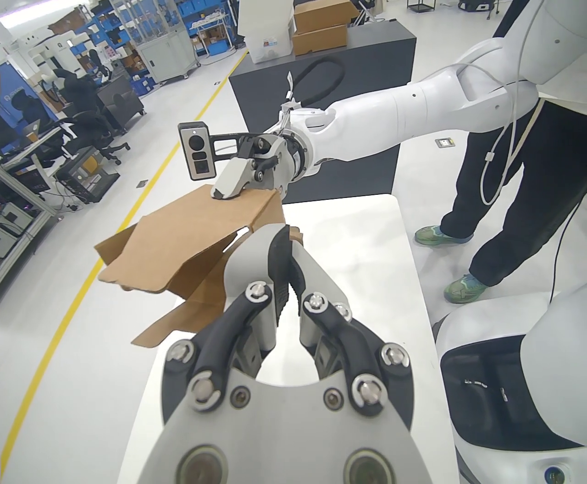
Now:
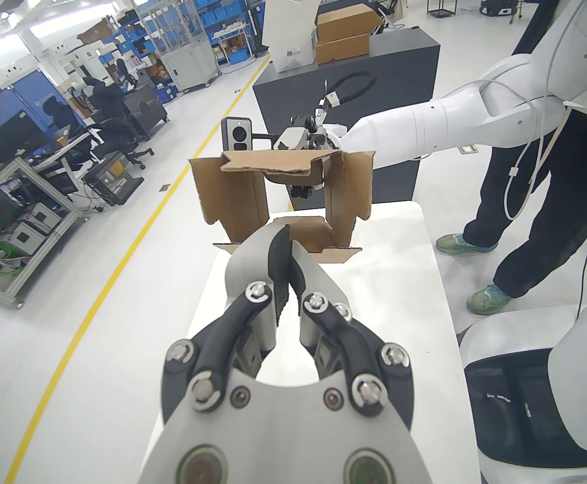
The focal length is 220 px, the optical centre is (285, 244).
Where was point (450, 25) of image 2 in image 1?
[429, 20]
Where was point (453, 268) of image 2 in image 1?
[431, 259]
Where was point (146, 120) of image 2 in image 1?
[121, 113]
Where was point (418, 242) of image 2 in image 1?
[396, 235]
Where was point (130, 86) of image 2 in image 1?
[104, 78]
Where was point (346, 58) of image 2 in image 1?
[323, 50]
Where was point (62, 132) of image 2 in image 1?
[31, 127]
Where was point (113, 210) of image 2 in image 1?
[88, 208]
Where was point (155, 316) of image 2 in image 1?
[135, 318]
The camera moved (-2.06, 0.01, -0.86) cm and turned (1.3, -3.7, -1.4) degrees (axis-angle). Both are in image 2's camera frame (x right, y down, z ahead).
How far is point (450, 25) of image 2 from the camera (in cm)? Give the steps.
Match in image 1: (429, 20)
Lens distortion: too large to triangulate
Estimated depth ≈ 340.9 cm
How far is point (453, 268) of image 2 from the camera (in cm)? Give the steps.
Match in image 1: (431, 259)
Lens distortion: small
With the camera's turn undone = (431, 259) rotated by (-1.3, 3.7, 1.4) degrees = (452, 269)
Disparity in x = 452 - 453 = -1 px, too small to triangulate
Estimated depth ≈ 113.2 cm
